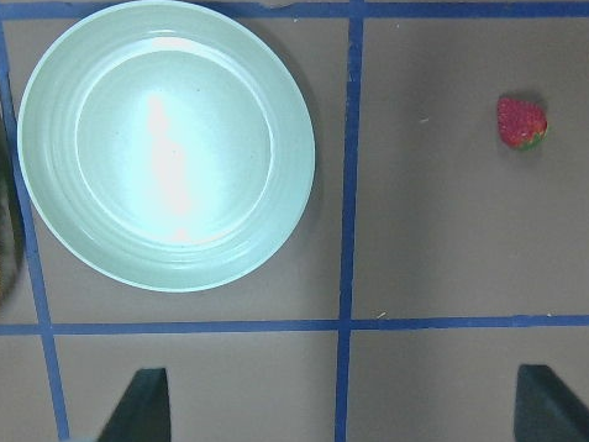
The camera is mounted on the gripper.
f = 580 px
Does a 6 centimetres opening suffice to grasp the strawberry near 521,119 across its width?
Answer:
Yes
Does a 9 centimetres opening suffice to grasp the pale mint plate near 168,141 across its width?
Answer:
No
